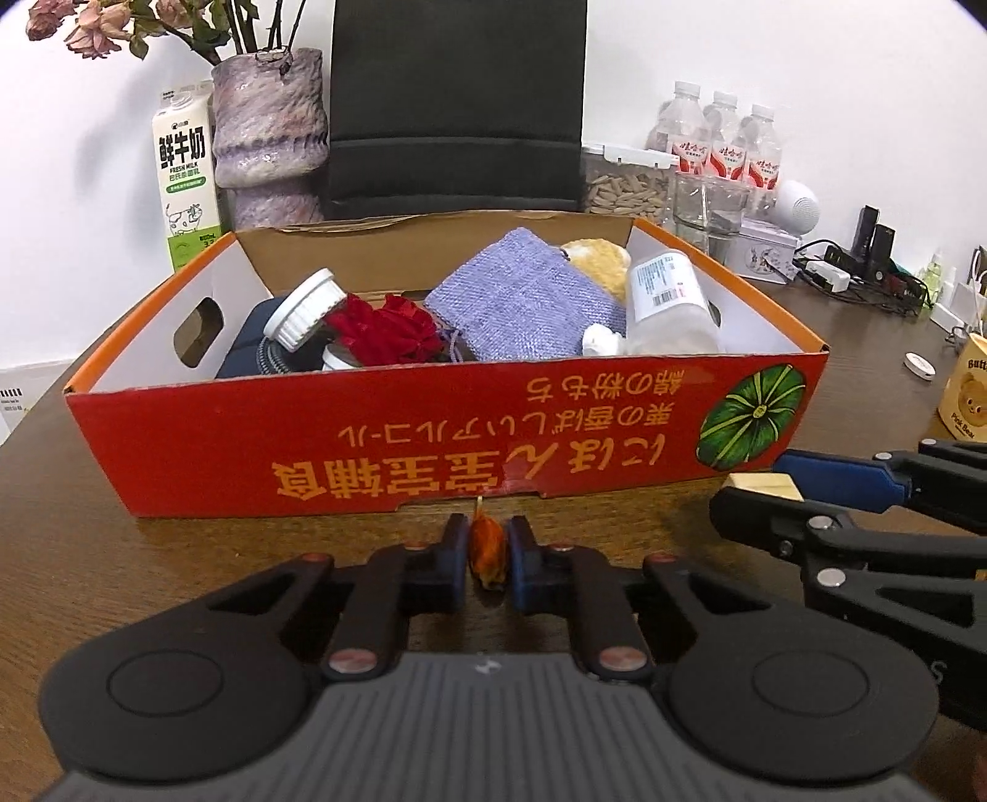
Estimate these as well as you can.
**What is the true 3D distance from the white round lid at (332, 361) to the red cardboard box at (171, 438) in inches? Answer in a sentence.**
In the real scene, the white round lid at (332, 361) and the red cardboard box at (171, 438) are separated by 3.1 inches, point to point.

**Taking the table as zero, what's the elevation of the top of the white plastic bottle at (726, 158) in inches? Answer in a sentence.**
The top of the white plastic bottle at (726, 158) is 8.6 inches above the table.

